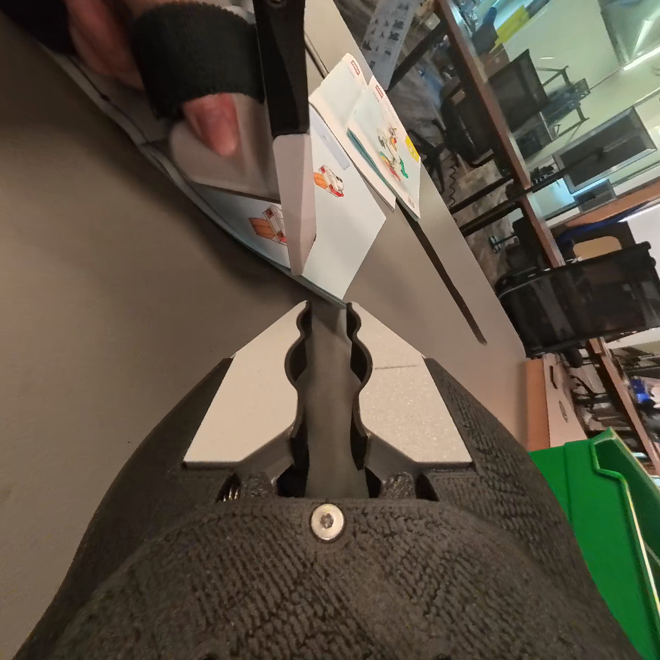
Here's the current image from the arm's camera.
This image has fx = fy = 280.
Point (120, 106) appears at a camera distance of 12.3 centimeters.
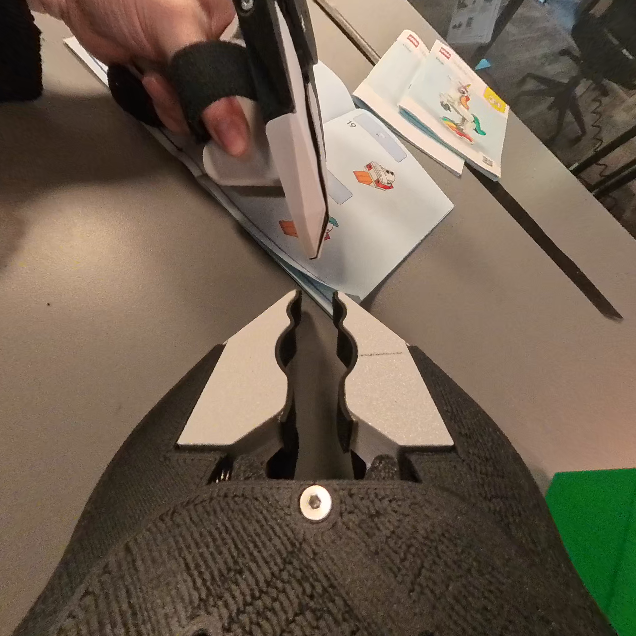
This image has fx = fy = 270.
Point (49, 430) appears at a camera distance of 10.8 centimeters.
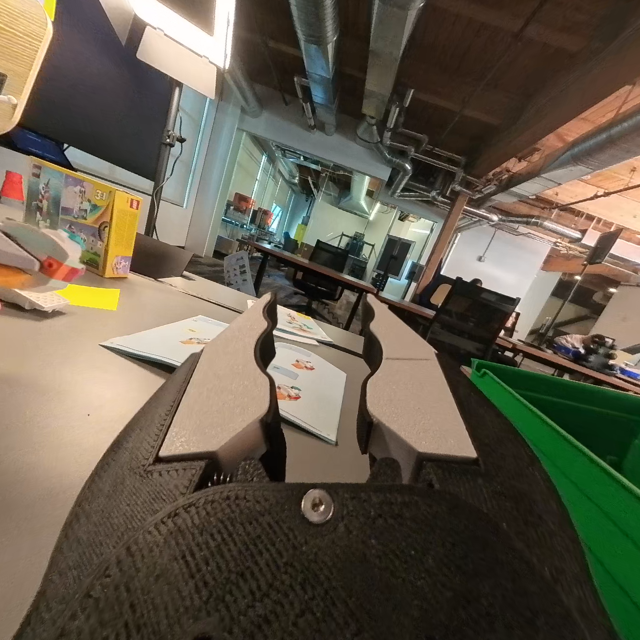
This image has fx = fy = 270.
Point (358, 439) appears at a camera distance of 25.7 centimeters.
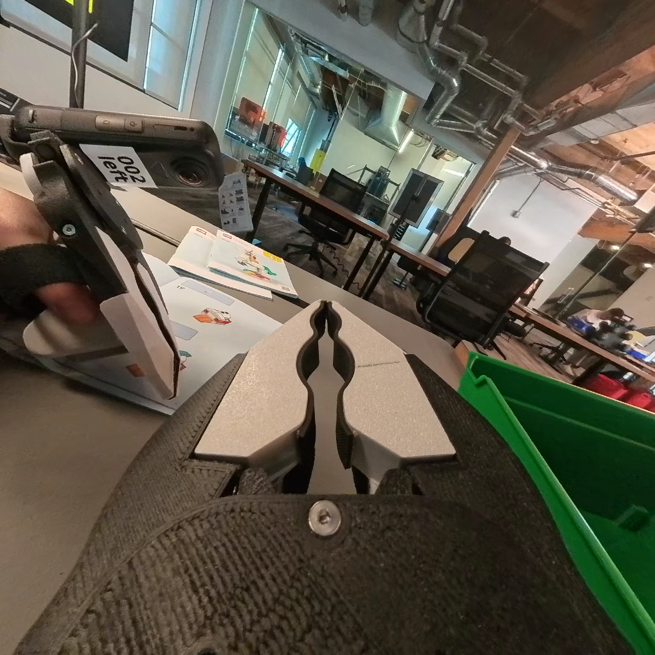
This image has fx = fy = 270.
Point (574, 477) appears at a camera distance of 22.5 centimeters.
